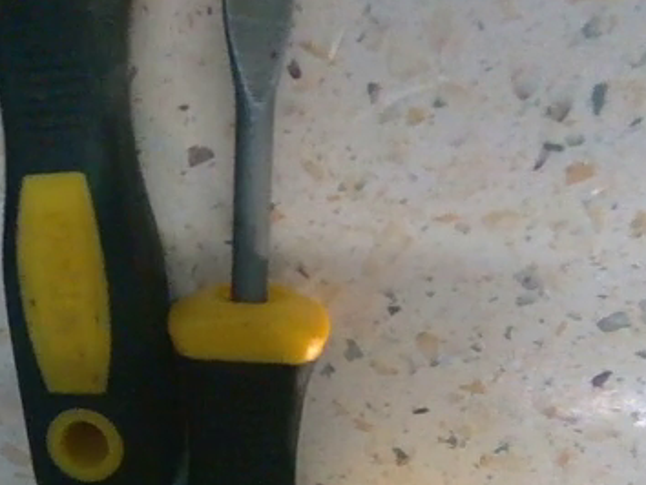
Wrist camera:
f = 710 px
If you measured straight from the speckled bench near [559, 119] to the thicker yellow-black screwdriver near [66, 319] with a ruler, what would you get? Measure in millimeters. Number only. -> 54
Judging from the image, how far is the surface at [289, 294] from the surface at [296, 99]? Measure in millimeters. Number only. -> 21
Is the slim yellow-black screwdriver near [249, 392] less than 100 mm away from where the picture was taken? (Y/N) -> Y
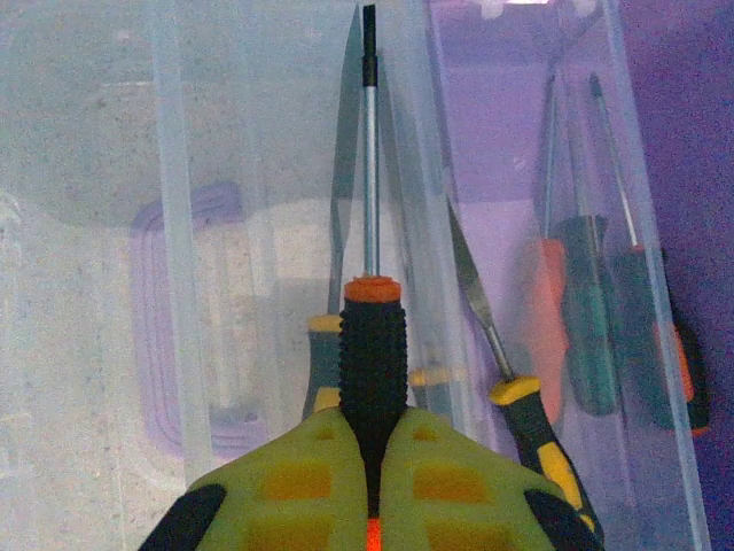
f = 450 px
If you measured straight from the orange collar near [373, 289] to the surface at [427, 341] with a ruler, what would you get? Measure in millimeters. Number only. -> 73
Judging from the image, how far is the surface at [54, 484] from the surface at [458, 247]? Measure in millimeters. Number only. -> 209
Is the orange collar near [373, 289] less than 45 mm away from where the picture was taken? (Y/N) -> N
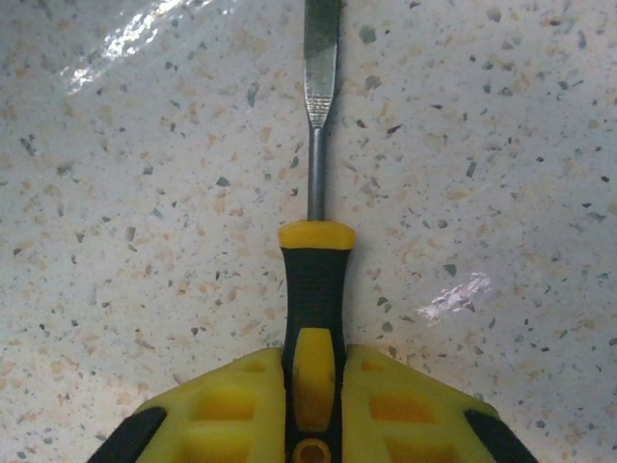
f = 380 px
If you measured straight from the yellow-black screwdriver near [312, 289] to the surface at [458, 148] with a ruler, what would you get? Measure in millimeters. Number only. -> 46
Judging from the image, how far is the surface at [87, 291] from the surface at [63, 152]? Measure in millimeters. Number only. -> 34
Is the yellow-black screwdriver near [312, 289] less than 100 mm away from where the picture was taken? (Y/N) -> Y
